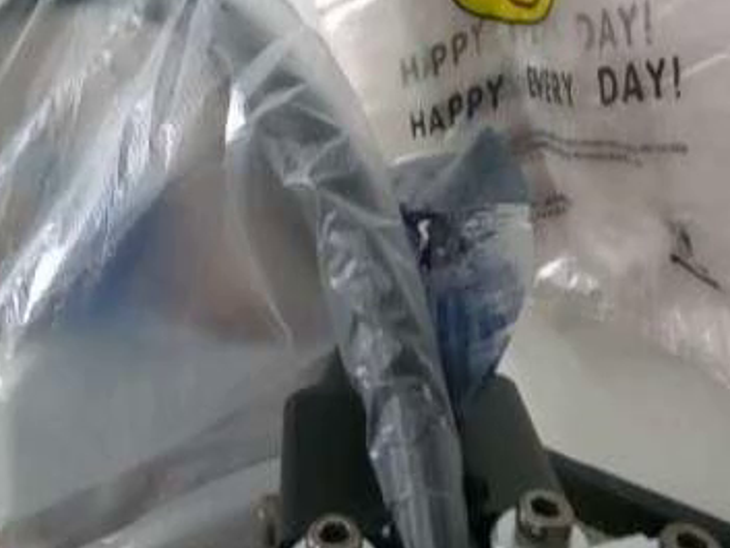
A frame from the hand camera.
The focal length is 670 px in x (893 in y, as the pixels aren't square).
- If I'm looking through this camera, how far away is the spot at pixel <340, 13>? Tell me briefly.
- It's 18.4 in away.
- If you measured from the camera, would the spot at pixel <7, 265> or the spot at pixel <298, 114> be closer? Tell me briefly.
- That's the spot at pixel <298, 114>.
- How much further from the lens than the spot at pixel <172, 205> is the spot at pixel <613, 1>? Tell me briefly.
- Roughly 6.7 in farther from the camera.
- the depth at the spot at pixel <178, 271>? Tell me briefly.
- Maybe 5.7 in.
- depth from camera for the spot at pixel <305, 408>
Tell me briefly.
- It's about 4.5 in away.
